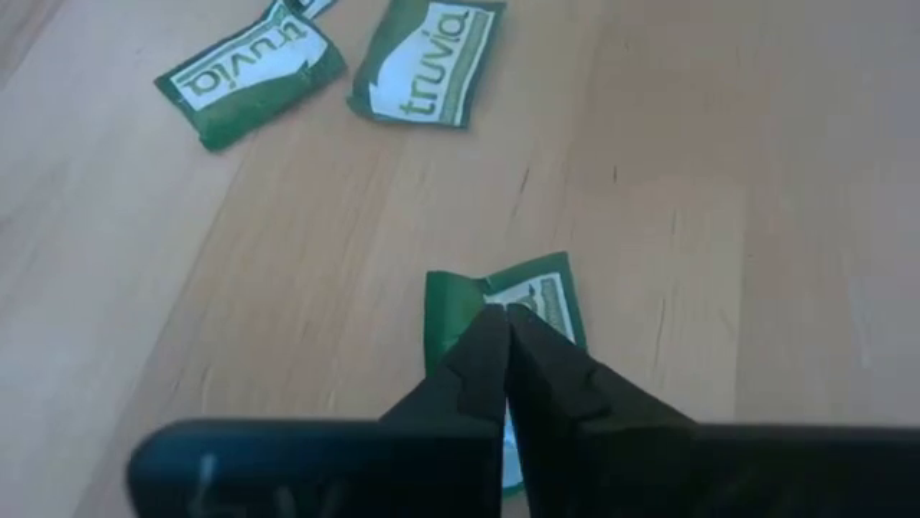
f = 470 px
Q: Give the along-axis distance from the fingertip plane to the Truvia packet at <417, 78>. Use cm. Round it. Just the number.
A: 5
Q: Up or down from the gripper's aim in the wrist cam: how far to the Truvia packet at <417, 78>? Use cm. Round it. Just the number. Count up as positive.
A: 6
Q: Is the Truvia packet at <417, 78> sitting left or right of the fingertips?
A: left
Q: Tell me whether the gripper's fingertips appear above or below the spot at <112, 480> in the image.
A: above
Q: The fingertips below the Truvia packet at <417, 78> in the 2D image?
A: yes
